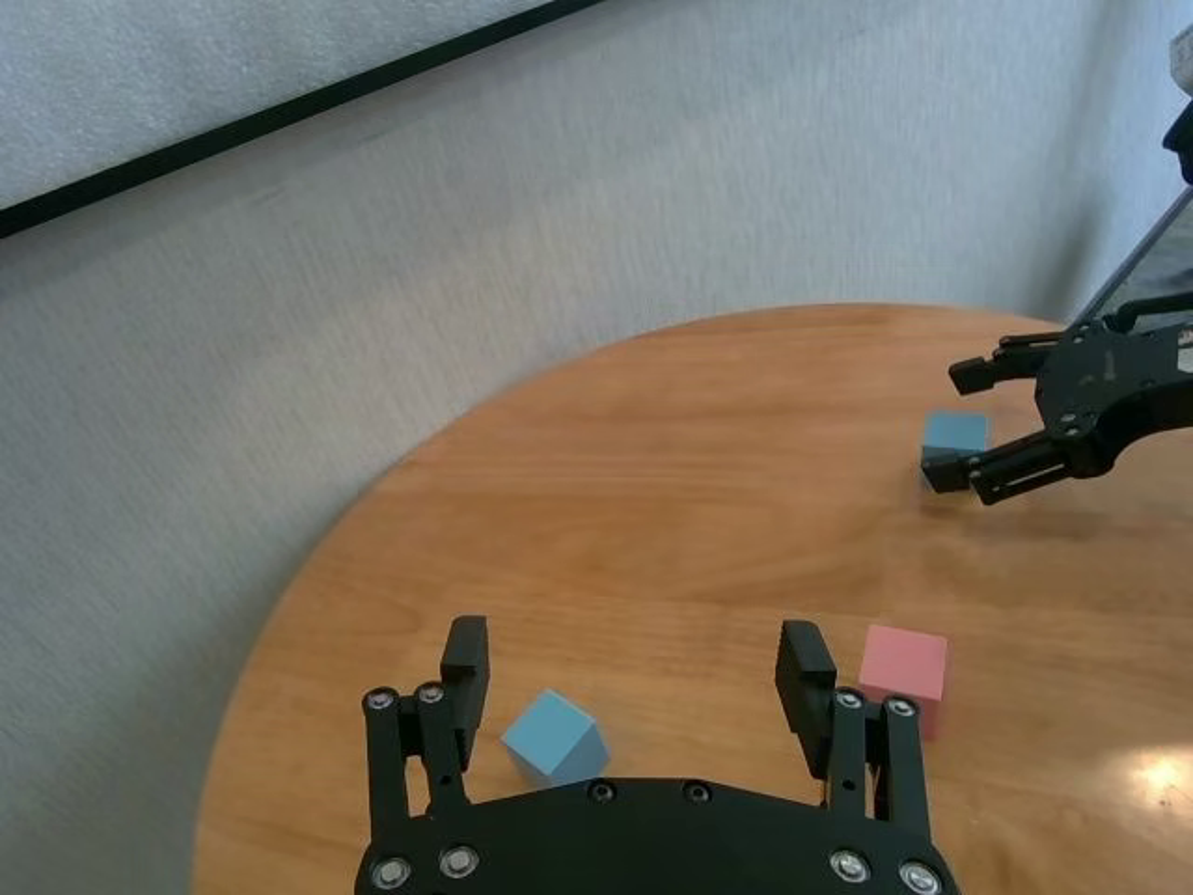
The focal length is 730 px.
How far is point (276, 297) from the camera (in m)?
0.453
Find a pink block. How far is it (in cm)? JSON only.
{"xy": [905, 660], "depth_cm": 28.9}
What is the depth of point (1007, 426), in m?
0.422
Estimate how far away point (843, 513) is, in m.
0.400
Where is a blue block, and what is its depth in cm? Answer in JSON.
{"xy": [951, 433], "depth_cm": 38.3}
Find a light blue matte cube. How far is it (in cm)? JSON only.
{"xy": [556, 746], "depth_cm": 29.6}
